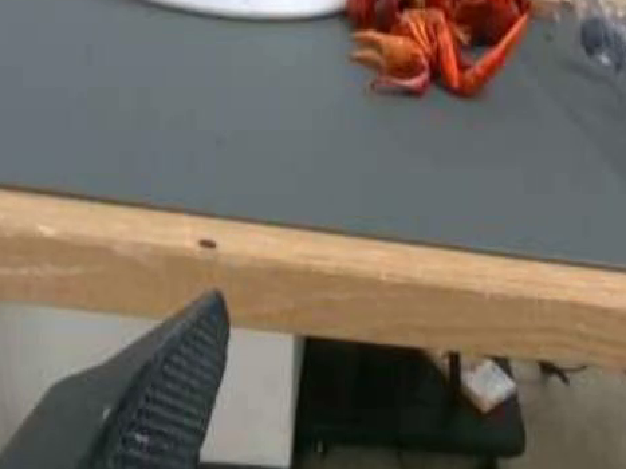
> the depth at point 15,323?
1.123 meters.
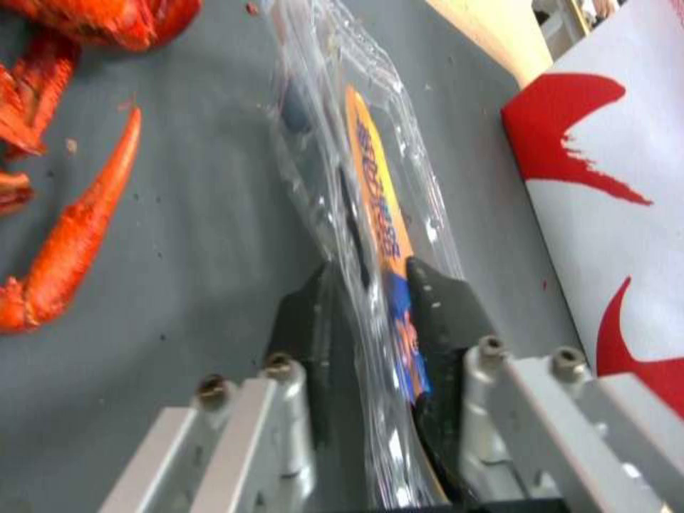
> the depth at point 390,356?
0.131 meters.
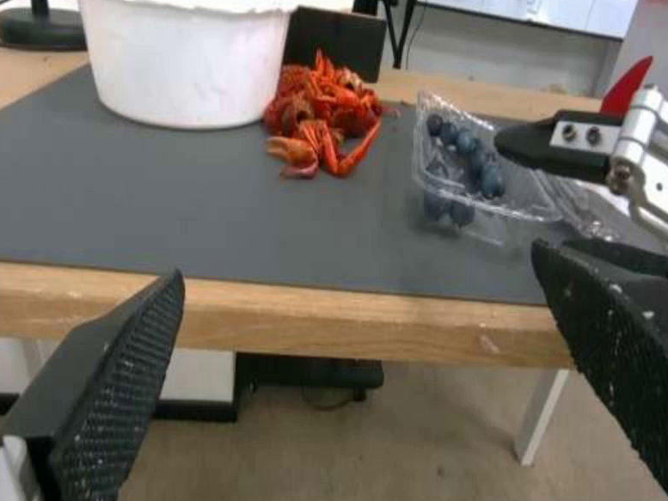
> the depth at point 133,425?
0.087 meters.
